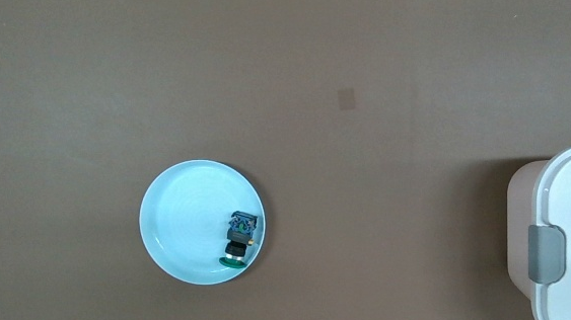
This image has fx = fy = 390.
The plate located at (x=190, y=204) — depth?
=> Somewhere near 58.3 centimeters.
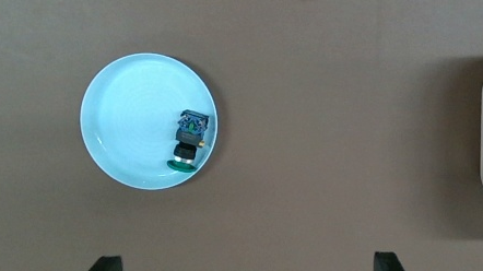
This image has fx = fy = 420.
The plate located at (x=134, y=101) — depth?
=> Somewhere near 57.6 centimeters.
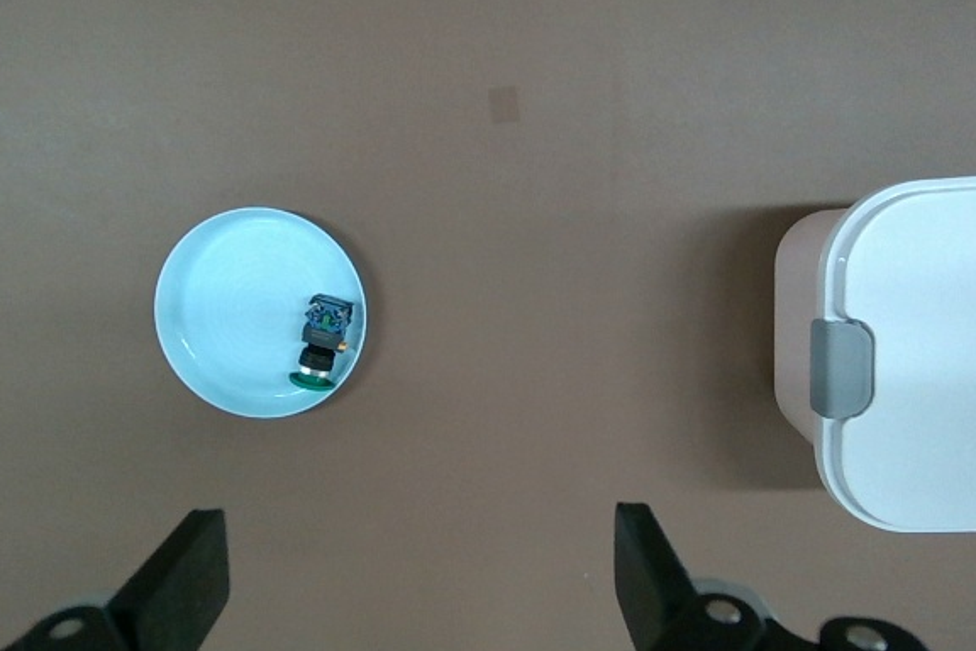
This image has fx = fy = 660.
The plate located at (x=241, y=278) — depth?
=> Somewhere near 57.7 centimeters.
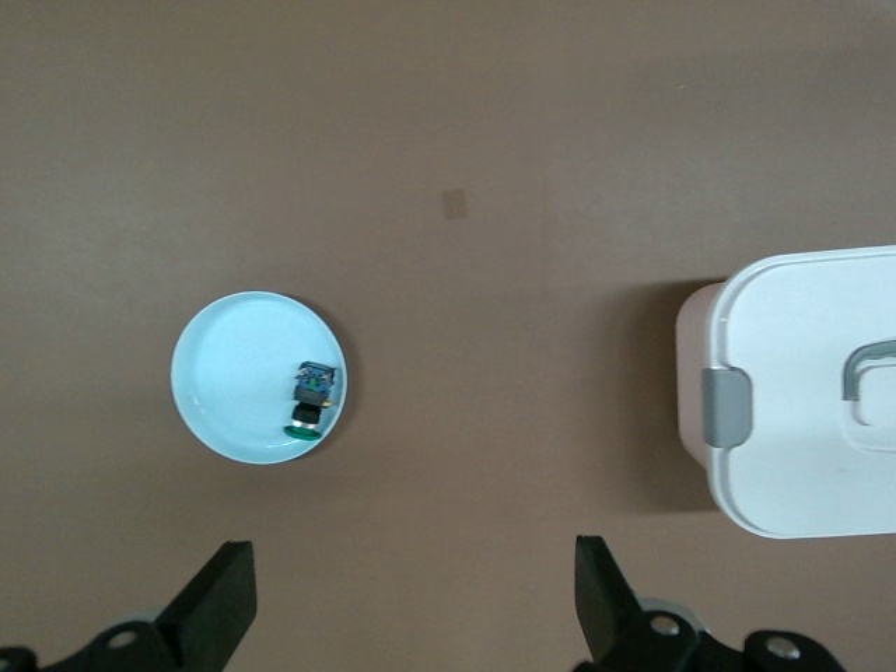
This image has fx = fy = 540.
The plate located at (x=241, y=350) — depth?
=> Somewhere near 58.2 centimeters.
